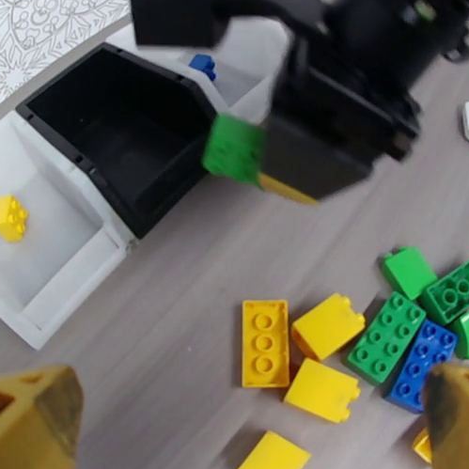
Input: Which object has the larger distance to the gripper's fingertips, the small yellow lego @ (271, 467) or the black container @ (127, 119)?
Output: the black container
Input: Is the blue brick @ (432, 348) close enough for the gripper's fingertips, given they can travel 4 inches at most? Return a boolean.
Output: false
